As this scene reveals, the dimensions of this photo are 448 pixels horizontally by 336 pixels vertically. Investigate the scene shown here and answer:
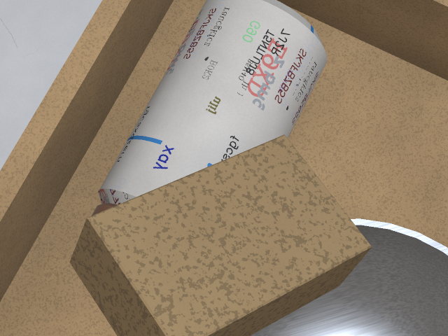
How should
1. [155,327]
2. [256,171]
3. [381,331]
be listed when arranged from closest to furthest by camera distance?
1. [155,327]
2. [256,171]
3. [381,331]

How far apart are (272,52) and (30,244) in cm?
15.6

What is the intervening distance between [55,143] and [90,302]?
0.09 meters

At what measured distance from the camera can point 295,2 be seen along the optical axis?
0.55 metres

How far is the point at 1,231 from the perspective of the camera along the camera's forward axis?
0.45 metres

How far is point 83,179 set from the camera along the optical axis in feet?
1.72

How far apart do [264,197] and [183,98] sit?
0.07 m

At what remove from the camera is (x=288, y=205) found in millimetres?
425

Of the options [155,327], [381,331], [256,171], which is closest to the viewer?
[155,327]

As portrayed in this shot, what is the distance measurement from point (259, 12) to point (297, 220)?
0.11 meters

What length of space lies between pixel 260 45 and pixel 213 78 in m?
0.03

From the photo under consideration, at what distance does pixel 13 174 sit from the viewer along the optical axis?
448 millimetres

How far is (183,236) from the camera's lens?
399 millimetres

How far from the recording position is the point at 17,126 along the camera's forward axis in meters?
0.53

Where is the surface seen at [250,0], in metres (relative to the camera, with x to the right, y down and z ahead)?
(0.013, -0.080, 0.481)

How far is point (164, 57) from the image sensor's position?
1.788ft

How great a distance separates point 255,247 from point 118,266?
58 millimetres

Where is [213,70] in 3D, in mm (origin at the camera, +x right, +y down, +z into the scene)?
(-5, -46, 470)

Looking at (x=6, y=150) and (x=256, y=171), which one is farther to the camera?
(x=6, y=150)

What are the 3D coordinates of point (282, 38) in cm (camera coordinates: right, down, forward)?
(2.8, -6.2, 47.8)

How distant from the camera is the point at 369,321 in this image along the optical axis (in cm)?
50.1

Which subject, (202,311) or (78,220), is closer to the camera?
(202,311)
